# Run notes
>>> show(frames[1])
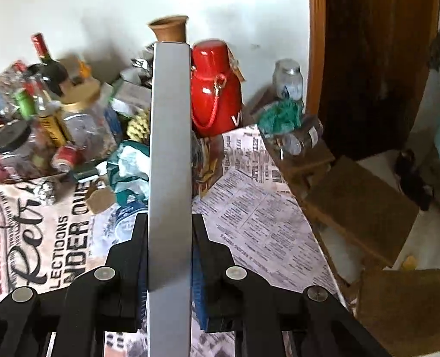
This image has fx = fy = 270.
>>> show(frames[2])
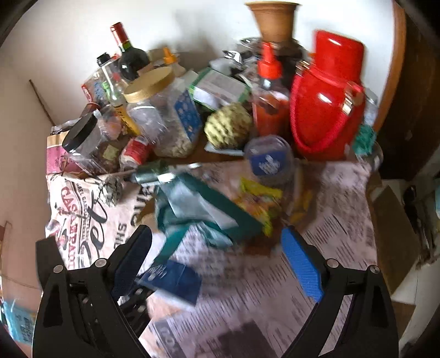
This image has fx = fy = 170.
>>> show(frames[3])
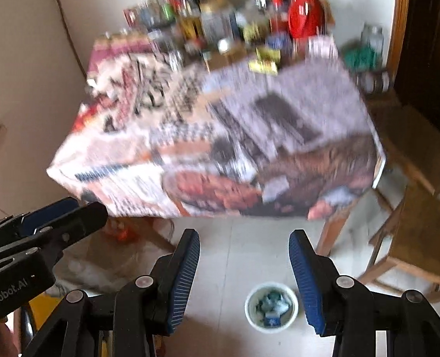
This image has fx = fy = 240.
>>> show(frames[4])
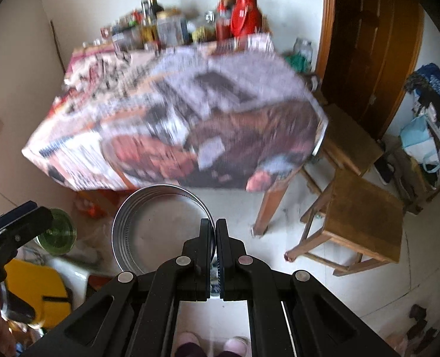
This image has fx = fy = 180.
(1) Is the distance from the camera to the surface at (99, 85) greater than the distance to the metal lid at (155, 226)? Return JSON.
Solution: {"estimate": true}
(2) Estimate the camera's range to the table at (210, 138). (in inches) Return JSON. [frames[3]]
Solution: {"estimate_in": 17.2}
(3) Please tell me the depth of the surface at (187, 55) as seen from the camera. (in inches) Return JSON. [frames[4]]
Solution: {"estimate_in": 18.5}
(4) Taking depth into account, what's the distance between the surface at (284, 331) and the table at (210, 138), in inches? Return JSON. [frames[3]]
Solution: {"estimate_in": 31.3}
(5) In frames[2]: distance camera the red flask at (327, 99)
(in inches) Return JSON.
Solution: {"estimate_in": 5.2}
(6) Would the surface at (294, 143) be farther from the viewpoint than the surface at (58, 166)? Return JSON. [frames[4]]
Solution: {"estimate": false}
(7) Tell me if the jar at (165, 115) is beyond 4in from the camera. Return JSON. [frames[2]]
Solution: {"estimate": true}
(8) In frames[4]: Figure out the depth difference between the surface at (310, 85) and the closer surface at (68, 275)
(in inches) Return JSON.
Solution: {"estimate_in": 12.3}
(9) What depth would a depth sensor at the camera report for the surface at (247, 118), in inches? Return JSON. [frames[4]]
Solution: {"estimate_in": 10.3}
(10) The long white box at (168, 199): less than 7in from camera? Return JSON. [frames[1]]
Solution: {"estimate": true}
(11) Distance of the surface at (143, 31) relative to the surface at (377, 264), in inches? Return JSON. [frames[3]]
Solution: {"estimate_in": 42.7}
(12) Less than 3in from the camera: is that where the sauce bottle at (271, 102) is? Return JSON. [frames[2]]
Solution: {"estimate": false}
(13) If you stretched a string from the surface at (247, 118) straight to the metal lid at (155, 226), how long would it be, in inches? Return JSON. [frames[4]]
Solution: {"estimate_in": 8.0}
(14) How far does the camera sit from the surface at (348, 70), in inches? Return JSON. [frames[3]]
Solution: {"estimate_in": 18.7}
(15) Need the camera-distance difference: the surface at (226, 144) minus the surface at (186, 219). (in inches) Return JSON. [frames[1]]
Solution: {"estimate_in": 15.4}
